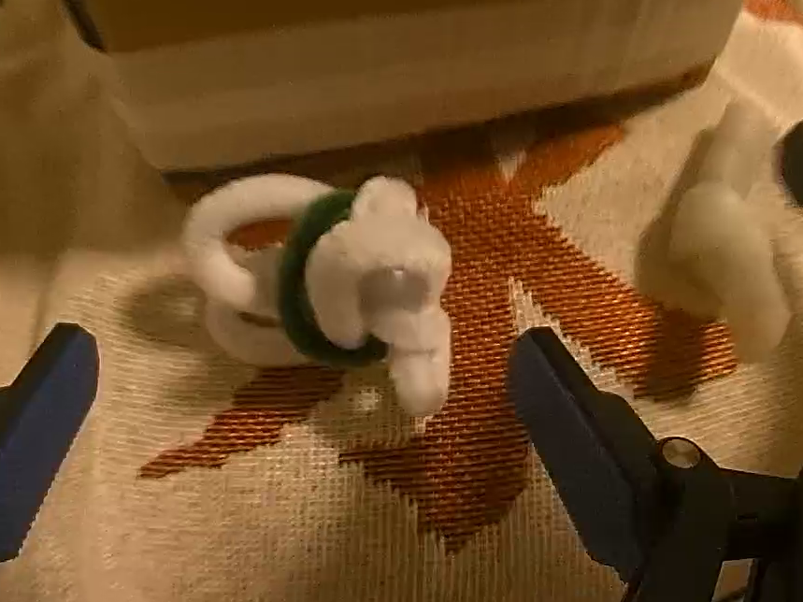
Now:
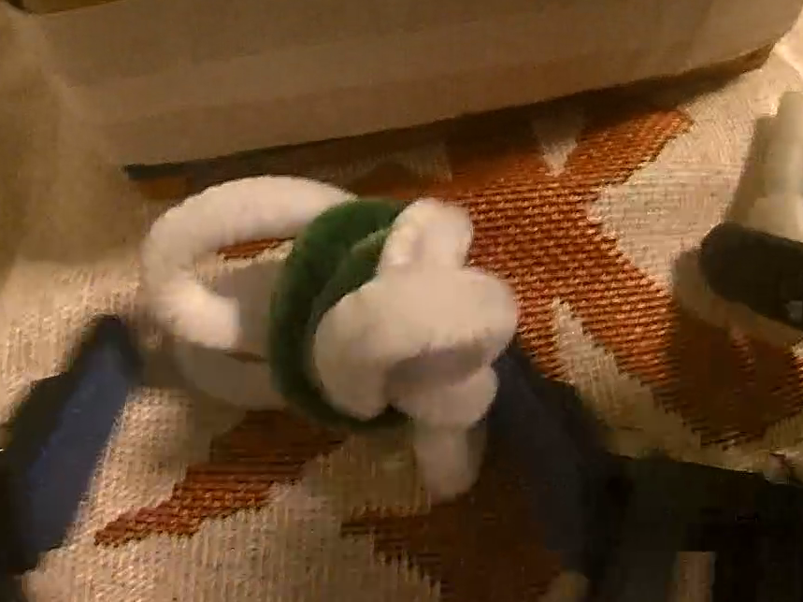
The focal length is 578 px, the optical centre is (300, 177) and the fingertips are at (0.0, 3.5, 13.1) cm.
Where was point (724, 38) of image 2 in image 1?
[650, 63]
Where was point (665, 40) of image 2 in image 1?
[591, 67]
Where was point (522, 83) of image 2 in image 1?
[473, 105]
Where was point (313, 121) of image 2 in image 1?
[311, 135]
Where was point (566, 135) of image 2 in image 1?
[518, 146]
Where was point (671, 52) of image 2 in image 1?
[600, 76]
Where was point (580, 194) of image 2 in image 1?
[526, 193]
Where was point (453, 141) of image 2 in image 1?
[425, 153]
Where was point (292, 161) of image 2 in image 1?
[296, 166]
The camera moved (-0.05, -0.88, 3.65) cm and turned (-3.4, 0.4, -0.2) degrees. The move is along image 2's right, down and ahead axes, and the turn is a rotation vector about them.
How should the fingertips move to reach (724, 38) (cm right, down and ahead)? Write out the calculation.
In image 1: (650, 63)
Lens distortion: too large to triangulate
Depth by eye ≈ 11.8 cm
Right of the camera ≈ 11.1 cm
Down from the camera ≈ -3.6 cm
From the fingertips = (right, down, depth) − fingertips = (11.1, -3.6, 11.8) − (0.0, 3.5, 13.1) = (11.1, -7.1, -1.3) cm
Would closing now pinch that exact spot? no
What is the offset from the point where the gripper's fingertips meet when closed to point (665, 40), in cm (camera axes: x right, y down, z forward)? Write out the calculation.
In image 1: (591, 67)
Lens distortion: too large to triangulate
Depth by eye ≈ 11.2 cm
Right of the camera ≈ 8.5 cm
Down from the camera ≈ -3.2 cm
From the fingertips = (right, down, depth) − fingertips = (8.5, -3.2, 11.2) − (0.0, 3.5, 13.1) = (8.5, -6.7, -1.9) cm
Would closing now pinch that exact spot? no
